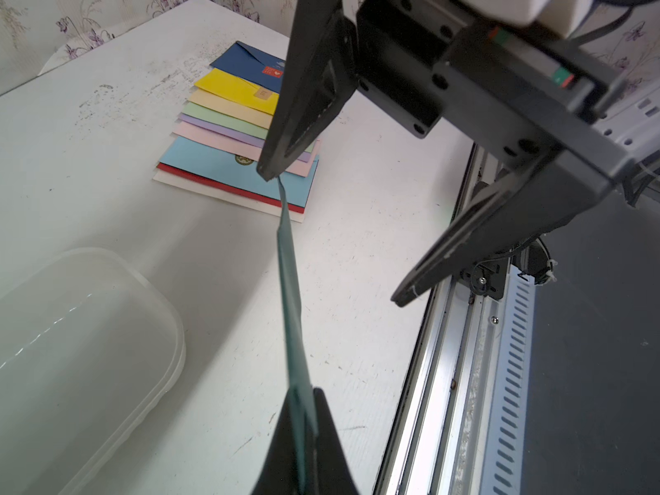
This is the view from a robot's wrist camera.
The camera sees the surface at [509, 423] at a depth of 333 millimetres.
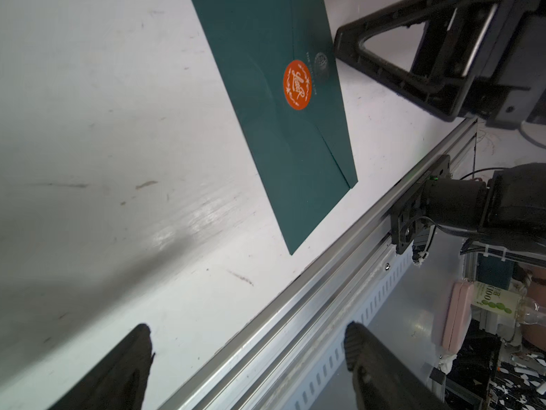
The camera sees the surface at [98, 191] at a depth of 100 millimetres.
